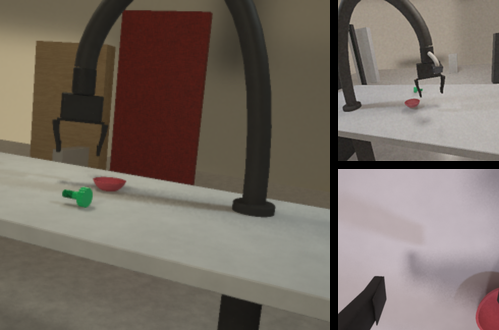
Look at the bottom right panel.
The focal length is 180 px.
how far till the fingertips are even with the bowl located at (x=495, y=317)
6.2 cm.

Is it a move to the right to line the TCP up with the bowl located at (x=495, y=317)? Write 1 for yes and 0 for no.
1

